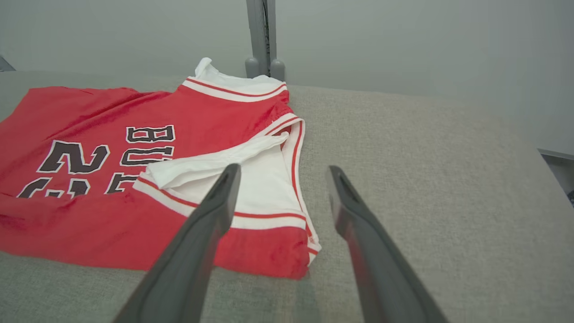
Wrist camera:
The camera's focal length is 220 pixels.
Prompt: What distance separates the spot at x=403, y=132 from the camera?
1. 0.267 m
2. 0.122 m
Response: 1.

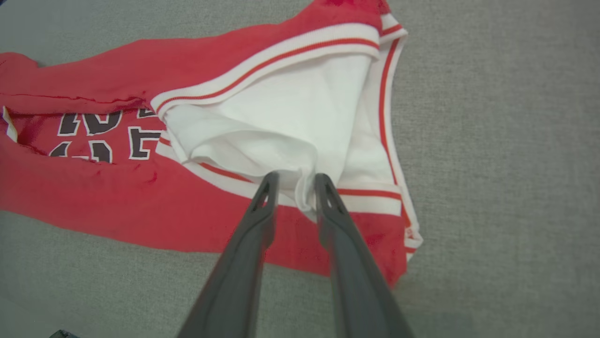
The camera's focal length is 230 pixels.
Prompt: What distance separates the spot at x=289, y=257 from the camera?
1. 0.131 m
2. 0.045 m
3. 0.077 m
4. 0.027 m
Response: 1.

